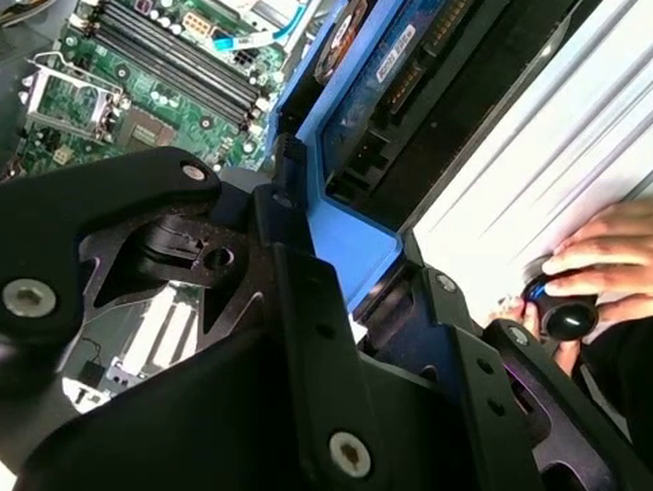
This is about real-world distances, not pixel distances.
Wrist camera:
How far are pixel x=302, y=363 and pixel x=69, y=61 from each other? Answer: about 40.6 centimetres
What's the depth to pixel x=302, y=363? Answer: about 7.6 centimetres
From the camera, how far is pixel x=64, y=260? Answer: about 7.3 centimetres
